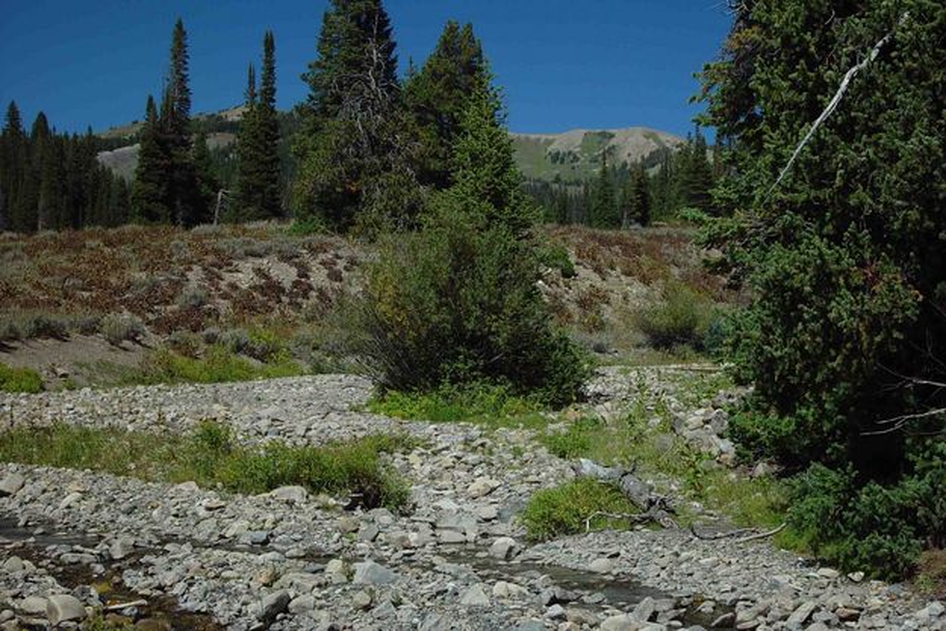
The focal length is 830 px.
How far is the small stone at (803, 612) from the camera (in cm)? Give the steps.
Edge pixels: (788, 627), (814, 601)
True span ~ 31.7 cm
Span in pixels = sqrt((814 - 788)**2 + (627 - 601)**2) = 37 px
Distance from the camera = focal length * true span / span in pixels = 830 * 31.7 / 37 = 711.1 cm
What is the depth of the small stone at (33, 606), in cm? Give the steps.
Edge pixels: (16, 604), (47, 606)
True span ~ 27.1 cm
Span in pixels = sqrt((47 - 16)**2 + (606 - 604)**2) = 31 px
Distance from the camera = focal length * true span / span in pixels = 830 * 27.1 / 31 = 725.6 cm
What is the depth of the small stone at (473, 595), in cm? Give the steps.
Edge pixels: (460, 598), (489, 598)
True span ~ 27.1 cm
Span in pixels = 489 - 460 = 29 px
Distance from the camera = focal length * true span / span in pixels = 830 * 27.1 / 29 = 775.6 cm
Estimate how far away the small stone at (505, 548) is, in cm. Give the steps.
Edge pixels: (488, 548), (518, 548)
True span ~ 34.9 cm
Span in pixels = 518 - 488 = 30 px
Distance from the camera = focal length * true span / span in pixels = 830 * 34.9 / 30 = 965.6 cm
